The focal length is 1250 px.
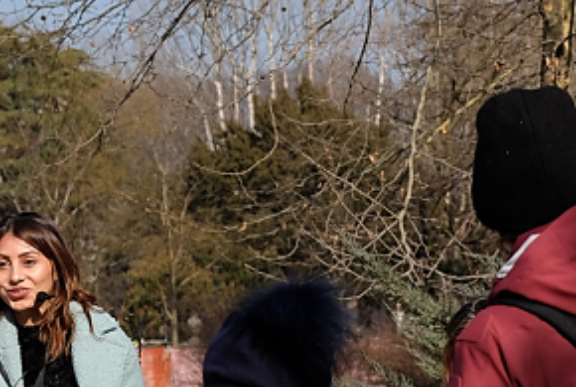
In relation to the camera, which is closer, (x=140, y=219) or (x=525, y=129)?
(x=525, y=129)

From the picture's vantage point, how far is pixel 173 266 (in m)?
25.7

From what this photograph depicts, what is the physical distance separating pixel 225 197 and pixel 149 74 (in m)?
11.8

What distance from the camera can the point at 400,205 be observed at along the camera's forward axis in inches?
310

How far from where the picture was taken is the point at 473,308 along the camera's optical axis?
344 centimetres

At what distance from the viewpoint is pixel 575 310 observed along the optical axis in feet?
7.09

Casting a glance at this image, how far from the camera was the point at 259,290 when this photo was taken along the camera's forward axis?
7.55ft

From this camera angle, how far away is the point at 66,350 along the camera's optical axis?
3601 mm

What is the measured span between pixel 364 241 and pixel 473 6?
2.36 metres

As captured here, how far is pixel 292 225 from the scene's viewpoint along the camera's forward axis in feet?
28.3

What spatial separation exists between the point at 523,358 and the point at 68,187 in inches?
1027

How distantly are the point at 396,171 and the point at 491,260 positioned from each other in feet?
4.04

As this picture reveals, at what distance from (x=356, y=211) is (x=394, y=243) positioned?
0.58 metres

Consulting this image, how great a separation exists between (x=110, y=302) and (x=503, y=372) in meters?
30.5

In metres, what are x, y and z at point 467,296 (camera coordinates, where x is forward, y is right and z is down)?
(7.66, 1.08, 0.63)

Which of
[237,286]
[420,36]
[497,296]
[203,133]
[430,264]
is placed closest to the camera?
[497,296]

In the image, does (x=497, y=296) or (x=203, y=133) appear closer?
(x=497, y=296)

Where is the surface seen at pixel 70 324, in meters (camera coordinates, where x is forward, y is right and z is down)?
(3.64, -0.64, 0.39)

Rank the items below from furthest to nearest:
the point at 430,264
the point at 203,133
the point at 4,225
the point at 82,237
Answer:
the point at 203,133
the point at 82,237
the point at 430,264
the point at 4,225

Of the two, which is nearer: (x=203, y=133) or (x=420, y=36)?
(x=420, y=36)

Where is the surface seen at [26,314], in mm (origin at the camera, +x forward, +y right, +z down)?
(3653, -775, 359)

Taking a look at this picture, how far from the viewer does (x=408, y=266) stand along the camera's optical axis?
769 cm

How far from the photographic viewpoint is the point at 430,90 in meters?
8.42
